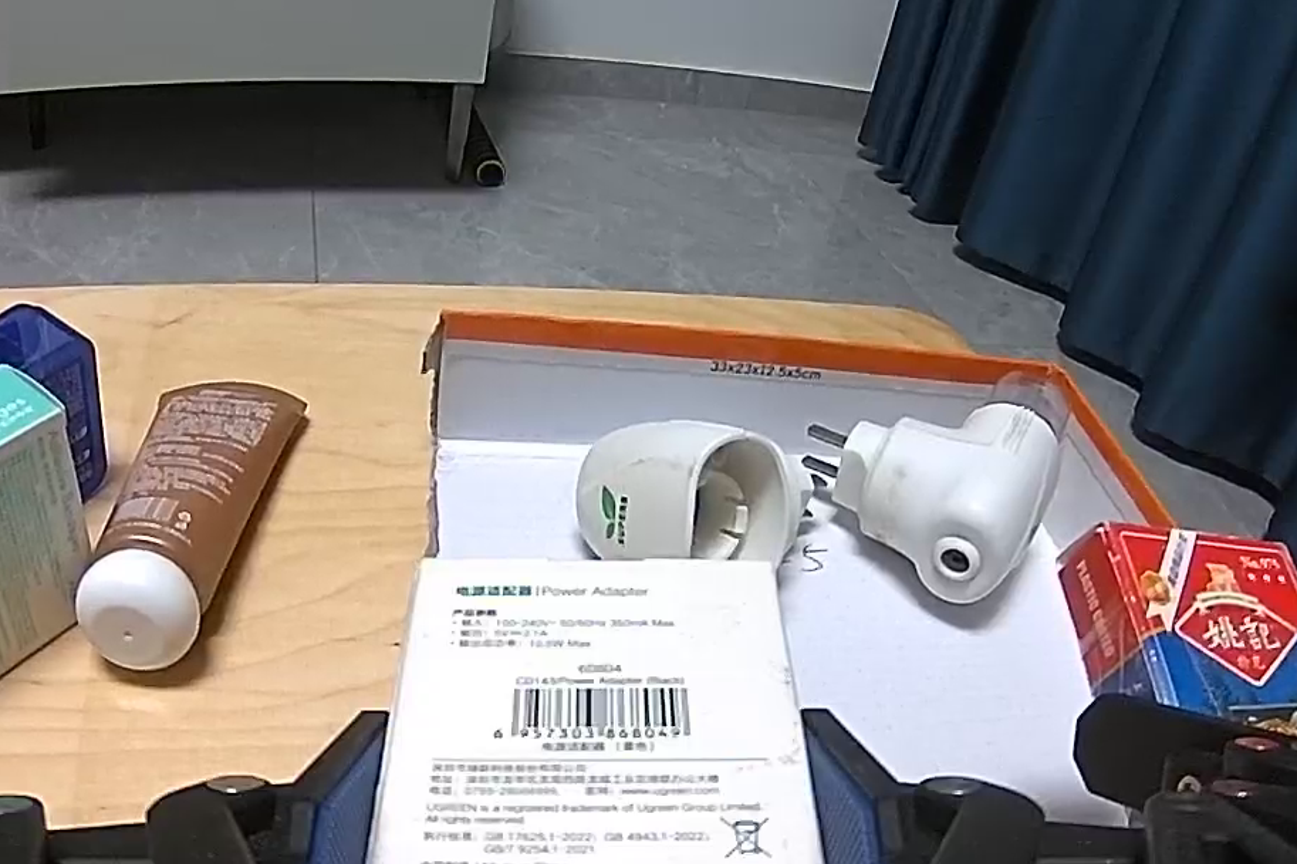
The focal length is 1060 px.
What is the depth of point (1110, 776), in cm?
16.8
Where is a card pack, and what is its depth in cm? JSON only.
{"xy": [1212, 618], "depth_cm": 18.0}
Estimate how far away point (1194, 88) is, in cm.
110.0
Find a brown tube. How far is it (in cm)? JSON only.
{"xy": [189, 505], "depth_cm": 27.4}
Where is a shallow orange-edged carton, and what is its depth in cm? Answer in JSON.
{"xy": [1098, 434], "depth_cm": 34.7}
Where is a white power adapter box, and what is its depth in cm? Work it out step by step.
Position in the image: (601, 704)
Endpoints: (380, 791), (813, 803)
Span in pixels = sqrt((813 - 380)**2 + (803 - 791)**2) = 433 px
Real span ~ 5.2 cm
Depth = focal length * real span / span in pixels = 1060 * 5.2 / 433 = 12.7 cm
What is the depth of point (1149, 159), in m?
1.182
